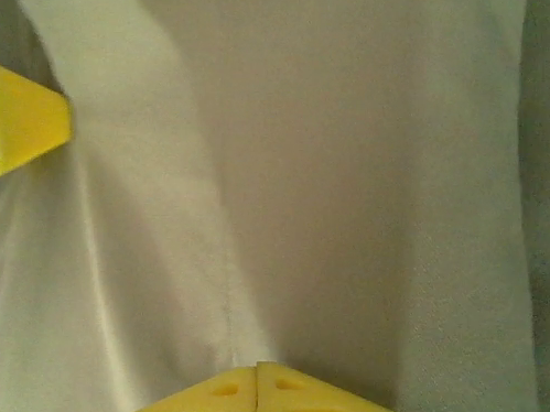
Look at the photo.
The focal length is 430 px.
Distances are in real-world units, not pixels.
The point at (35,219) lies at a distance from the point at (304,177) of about 11.4 cm.
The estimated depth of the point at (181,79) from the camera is 12.6 cm.
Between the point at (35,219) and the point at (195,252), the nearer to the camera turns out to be the point at (195,252).
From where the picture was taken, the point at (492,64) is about 9.5 cm away.
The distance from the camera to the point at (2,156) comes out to 12.2 cm.
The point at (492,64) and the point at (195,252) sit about 8.8 cm from each other.
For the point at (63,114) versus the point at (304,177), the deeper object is the point at (63,114).
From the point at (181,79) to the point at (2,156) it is 5.7 cm.
